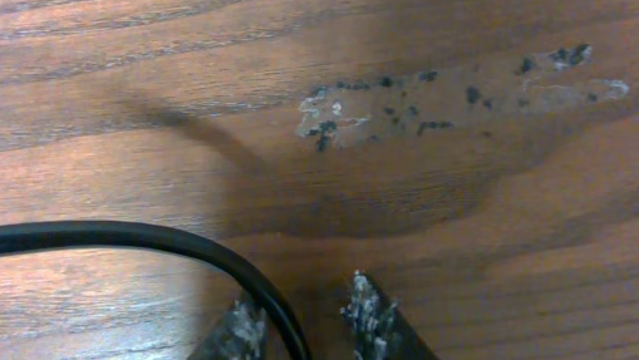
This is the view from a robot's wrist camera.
What's the 3D distance pixel x=609, y=315 to pixel x=188, y=136? I need it in cm.
Answer: about 11.1 cm
Pixel x=348, y=97 — depth? I need it in cm.
Answer: about 10.2 cm
Estimate the true distance between pixel x=220, y=50 and pixel x=406, y=190. I need it in cm.
Answer: about 5.8 cm
Pixel x=463, y=64 from pixel x=348, y=97, distance? I need it in cm.
Answer: about 3.0 cm
I need to know: is pixel x=630, y=78 over 4 cm from the camera?
Answer: yes
what is distance of pixel x=609, y=315 to the camera
I need it in cm.
Answer: about 10.1 cm
Distance of pixel x=463, y=64 from the lens? I need it in cm.
Answer: about 10.4 cm
